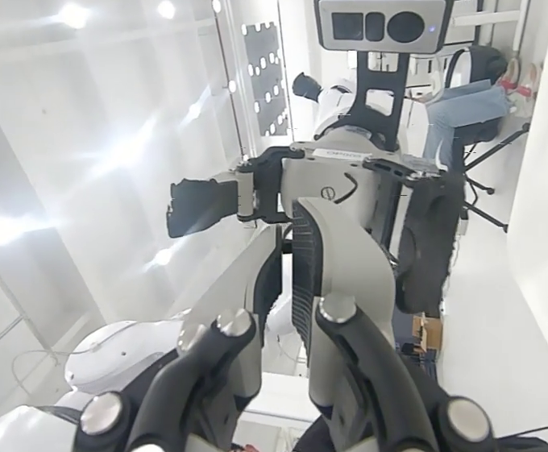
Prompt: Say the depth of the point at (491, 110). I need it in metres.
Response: 2.088 metres

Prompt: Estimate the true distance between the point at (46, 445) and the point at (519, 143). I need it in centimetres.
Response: 273.1 centimetres

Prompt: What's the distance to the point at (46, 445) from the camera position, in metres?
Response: 0.384 metres

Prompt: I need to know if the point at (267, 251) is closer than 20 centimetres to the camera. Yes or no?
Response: yes

